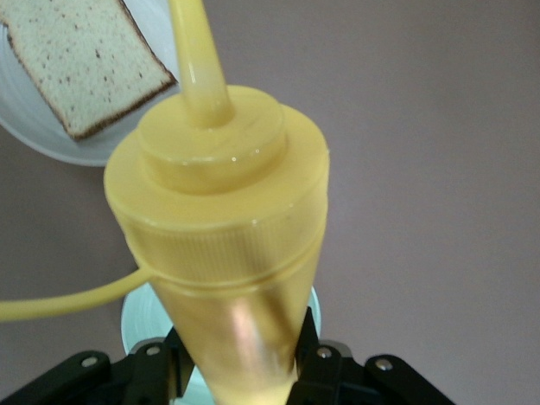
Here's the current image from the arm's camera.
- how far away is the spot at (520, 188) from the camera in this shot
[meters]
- 0.382m.
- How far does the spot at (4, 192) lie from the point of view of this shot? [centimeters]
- 31.5cm.
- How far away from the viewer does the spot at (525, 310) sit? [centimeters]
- 41.2cm.
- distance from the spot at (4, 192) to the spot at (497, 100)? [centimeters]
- 51.2cm.
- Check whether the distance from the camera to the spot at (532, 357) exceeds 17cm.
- Yep.
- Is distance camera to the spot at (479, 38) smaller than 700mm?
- Yep.
